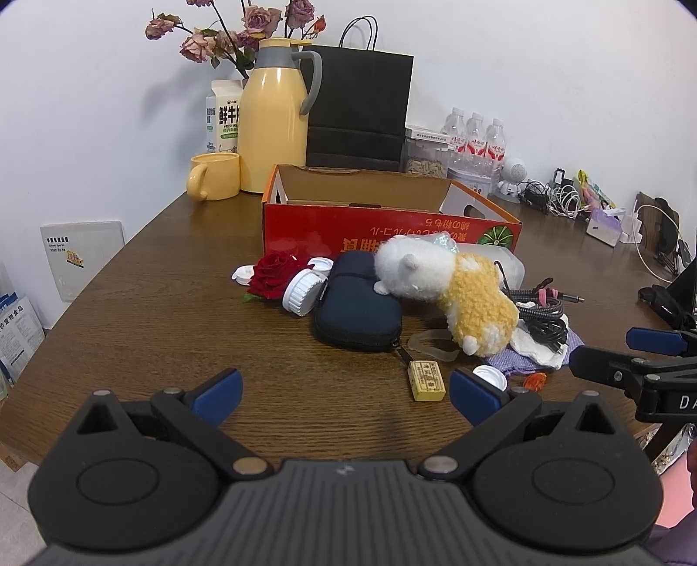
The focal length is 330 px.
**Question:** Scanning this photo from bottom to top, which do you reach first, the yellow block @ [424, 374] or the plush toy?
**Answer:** the yellow block

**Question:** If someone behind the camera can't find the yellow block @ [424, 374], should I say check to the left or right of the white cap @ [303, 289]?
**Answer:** right

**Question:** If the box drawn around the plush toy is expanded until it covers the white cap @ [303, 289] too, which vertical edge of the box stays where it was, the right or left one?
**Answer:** right

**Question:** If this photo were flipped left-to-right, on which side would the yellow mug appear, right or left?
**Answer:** right

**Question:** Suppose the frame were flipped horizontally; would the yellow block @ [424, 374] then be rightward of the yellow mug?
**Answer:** no

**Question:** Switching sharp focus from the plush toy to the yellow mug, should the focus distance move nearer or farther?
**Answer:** farther

